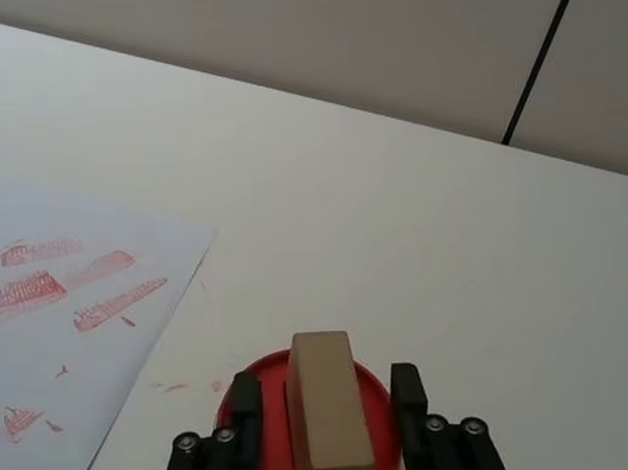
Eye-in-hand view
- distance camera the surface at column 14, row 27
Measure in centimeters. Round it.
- Maybe 39cm.
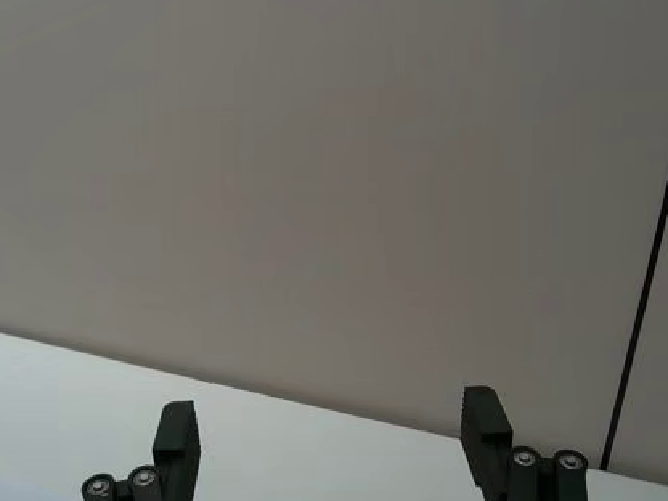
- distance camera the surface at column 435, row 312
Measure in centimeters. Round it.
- Maybe 43cm.
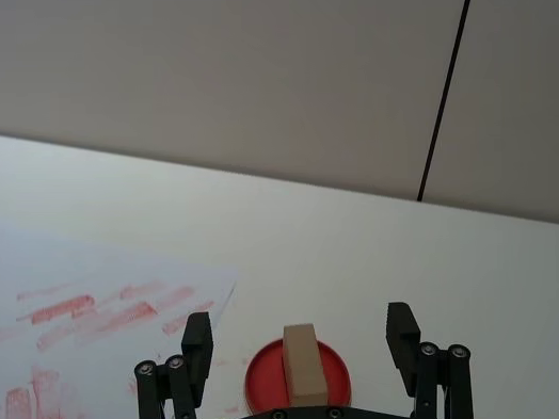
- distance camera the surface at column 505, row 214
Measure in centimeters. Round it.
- Maybe 41cm.
